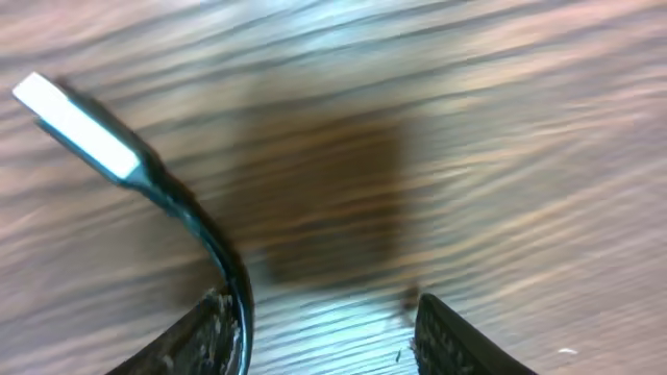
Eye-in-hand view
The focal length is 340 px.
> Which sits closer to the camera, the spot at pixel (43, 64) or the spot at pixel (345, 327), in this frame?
The spot at pixel (43, 64).
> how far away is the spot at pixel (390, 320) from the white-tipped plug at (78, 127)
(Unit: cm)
10.1 cm.
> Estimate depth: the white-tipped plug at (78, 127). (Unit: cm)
8.2 cm.
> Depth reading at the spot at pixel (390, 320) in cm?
10.5 cm.
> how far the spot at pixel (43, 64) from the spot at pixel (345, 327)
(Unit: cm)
10.7 cm.
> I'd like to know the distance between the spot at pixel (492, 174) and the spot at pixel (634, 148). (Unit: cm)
4.3 cm.
